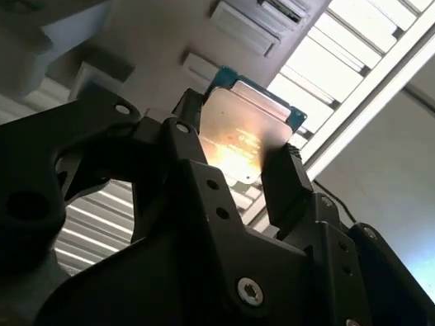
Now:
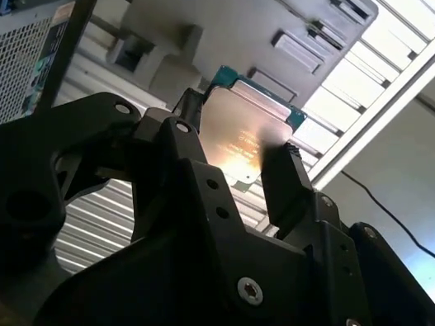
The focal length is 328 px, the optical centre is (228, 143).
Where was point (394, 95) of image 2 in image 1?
[375, 86]
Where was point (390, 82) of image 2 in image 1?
[369, 69]
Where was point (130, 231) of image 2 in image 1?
[63, 252]
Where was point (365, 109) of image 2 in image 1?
[339, 104]
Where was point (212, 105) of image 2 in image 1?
moved
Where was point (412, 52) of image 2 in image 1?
[397, 29]
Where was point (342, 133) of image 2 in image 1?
[312, 134]
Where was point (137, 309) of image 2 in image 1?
on the gripper
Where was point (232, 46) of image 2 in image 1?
[158, 20]
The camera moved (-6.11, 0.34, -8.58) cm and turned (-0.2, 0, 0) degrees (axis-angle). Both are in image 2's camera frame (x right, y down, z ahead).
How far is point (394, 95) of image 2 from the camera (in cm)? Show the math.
Match in image 1: (375, 86)
Lens distortion: small
Corrected for the turn = (375, 86) rotated by (0.2, 0, 0) degrees = (375, 85)
Shift in x = 375 - 394 = -19 px
Pixels from centre = 375 - 228 = 147 px
Depth = (focal length * move right - pixels from centre * move ahead) / shift = (328 * (-6.11) - 147 * (-8.58)) / (-19) = (-2004.08 - (-1261.26)) / (-19) = -742.82 / (-19) = 39.1 cm
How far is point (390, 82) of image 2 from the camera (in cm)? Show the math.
Match in image 1: (369, 69)
Lens distortion: small
Corrected for the turn = (369, 69) rotated by (0.2, 0, 0) degrees = (369, 68)
Shift in x = 369 - 390 = -21 px
Pixels from centre = 369 - 228 = 141 px
Depth = (focal length * move right - pixels from centre * move ahead) / shift = (328 * (-6.11) - 141 * (-8.58)) / (-21) = (-2004.08 - (-1209.78)) / (-21) = -794.3 / (-21) = 37.8 cm
